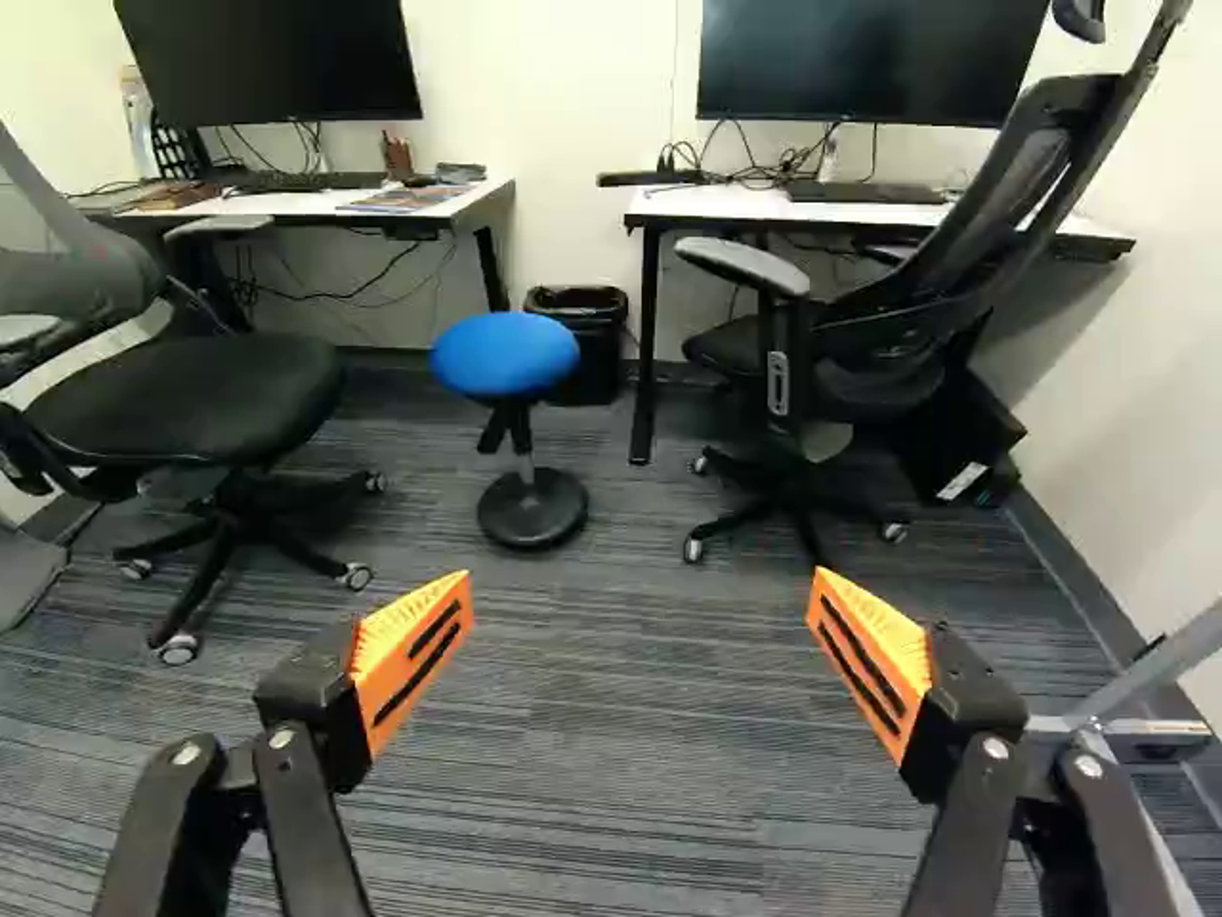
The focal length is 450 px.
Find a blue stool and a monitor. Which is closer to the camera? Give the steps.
Blue stool: pixel (503, 358), depth ≈ 92.8 cm
Monitor: pixel (892, 62), depth ≈ 114.9 cm
Depths: 92.8 < 114.9
Answer: blue stool
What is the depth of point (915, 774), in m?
0.12
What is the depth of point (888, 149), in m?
1.43
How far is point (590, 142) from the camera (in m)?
1.50
